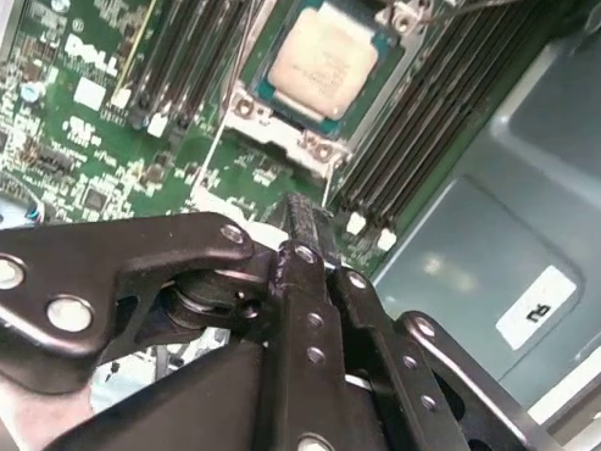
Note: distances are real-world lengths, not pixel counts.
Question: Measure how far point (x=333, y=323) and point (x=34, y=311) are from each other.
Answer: 2.1 in

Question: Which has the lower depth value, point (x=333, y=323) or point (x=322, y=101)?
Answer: point (x=333, y=323)

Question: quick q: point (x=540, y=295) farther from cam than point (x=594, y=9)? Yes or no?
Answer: no

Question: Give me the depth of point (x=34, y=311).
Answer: 2.5 in

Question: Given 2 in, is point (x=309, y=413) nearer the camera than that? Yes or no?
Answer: no

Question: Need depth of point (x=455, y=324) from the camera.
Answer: 8.4 in

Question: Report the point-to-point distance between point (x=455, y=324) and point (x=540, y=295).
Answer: 1.7 in

